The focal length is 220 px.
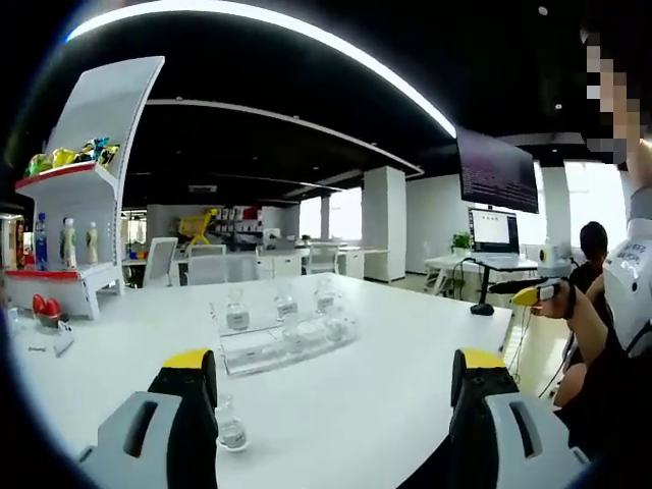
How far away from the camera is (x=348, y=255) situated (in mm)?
3303

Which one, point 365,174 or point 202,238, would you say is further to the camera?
point 365,174

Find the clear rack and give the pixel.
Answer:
(285, 341)

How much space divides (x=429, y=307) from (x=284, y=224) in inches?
232.21

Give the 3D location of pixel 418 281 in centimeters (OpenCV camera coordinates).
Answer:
(182.7, 70.3, 431.8)

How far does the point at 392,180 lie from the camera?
4412mm

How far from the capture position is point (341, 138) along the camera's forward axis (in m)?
3.370

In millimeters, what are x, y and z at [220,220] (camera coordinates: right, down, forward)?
(-3271, -822, 5662)

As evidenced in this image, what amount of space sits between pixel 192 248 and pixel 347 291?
1824 millimetres

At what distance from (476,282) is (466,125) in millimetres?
2490

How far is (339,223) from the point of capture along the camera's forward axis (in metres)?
6.007

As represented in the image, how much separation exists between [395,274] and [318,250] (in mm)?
2248

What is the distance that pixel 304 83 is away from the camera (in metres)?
2.020

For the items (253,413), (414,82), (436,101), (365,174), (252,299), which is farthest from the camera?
(365,174)

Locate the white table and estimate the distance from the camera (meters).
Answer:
(377, 408), 0.271 meters

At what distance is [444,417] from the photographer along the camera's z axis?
0.222 m

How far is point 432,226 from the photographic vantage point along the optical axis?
490.4 centimetres

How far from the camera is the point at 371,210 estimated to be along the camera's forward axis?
4.714m

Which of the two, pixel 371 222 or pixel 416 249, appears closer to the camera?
pixel 371 222
